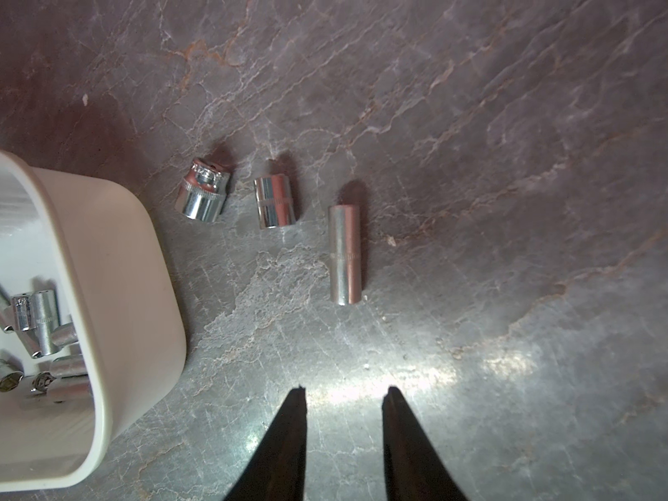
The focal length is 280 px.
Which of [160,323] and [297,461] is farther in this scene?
[160,323]

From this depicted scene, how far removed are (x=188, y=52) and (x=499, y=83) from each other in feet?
0.580

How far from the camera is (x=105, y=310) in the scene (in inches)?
5.49

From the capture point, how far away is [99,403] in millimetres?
131

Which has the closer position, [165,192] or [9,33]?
[165,192]

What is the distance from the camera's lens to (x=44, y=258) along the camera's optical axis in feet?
0.762

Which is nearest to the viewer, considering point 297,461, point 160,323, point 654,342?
point 297,461

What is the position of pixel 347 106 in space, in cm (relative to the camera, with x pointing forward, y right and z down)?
(14.8, 0.7, -7.1)

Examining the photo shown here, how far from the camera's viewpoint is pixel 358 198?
0.152m

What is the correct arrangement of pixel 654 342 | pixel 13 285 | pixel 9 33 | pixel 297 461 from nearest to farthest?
1. pixel 297 461
2. pixel 654 342
3. pixel 9 33
4. pixel 13 285

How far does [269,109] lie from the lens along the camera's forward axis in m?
0.162

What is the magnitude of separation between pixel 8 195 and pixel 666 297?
35.1 cm

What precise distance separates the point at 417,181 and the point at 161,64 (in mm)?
175

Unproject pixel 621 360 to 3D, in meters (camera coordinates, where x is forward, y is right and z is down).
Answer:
(0.124, 0.130, 0.046)

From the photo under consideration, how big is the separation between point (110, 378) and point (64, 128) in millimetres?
186

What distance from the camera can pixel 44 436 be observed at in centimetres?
20.5

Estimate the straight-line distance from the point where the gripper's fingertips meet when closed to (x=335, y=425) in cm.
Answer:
9.0

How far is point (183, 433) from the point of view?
0.211m

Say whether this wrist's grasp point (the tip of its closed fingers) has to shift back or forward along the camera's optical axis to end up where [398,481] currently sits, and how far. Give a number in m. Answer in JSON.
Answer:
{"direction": "back", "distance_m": 0.024}

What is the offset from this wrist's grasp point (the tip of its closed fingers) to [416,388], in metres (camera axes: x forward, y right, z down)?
(0.059, 0.043, 0.021)

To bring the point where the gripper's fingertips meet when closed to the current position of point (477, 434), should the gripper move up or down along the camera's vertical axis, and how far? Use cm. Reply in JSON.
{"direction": "down", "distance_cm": 4.1}

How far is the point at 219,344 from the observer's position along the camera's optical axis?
0.191m

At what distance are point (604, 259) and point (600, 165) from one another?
39 mm

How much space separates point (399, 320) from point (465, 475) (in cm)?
8.5

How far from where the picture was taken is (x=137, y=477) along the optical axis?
0.758 feet

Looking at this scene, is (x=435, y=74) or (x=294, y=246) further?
(x=294, y=246)

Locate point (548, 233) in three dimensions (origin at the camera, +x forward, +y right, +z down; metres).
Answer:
(0.128, 0.099, -0.007)
